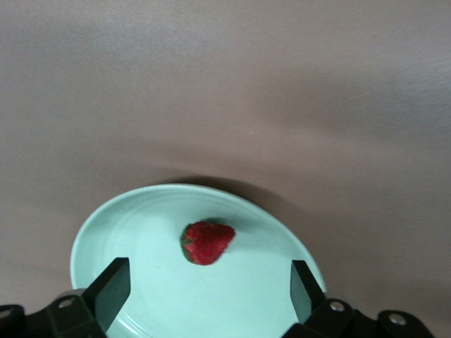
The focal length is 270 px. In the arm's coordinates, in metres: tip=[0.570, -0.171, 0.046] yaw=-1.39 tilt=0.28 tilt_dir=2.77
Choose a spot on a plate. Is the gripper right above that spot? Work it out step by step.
Plate: at (140, 211)
Spot straight below the gripper: (216, 255)
Error right in the image ~ -0.062 m
Error up in the image ~ 0.017 m
Image right, in the arm's axes = (cos(yaw), sin(yaw)) = (cos(-1.39), sin(-1.39)) = (0.180, -0.984)
Image up, in the arm's axes = (-sin(yaw), cos(yaw)) = (0.984, 0.180)
Move = error right * image right + error up * image up = -0.062 * (0.180, -0.984) + 0.017 * (0.984, 0.180) = (0.006, 0.064) m
Goal = tip + move = (0.570, -0.171) + (0.006, 0.064) = (0.576, -0.107) m
Distance to move = sqrt(0.006**2 + 0.064**2) = 0.064 m
Lined up (within 0.02 m)? 0.064 >= 0.02, so no
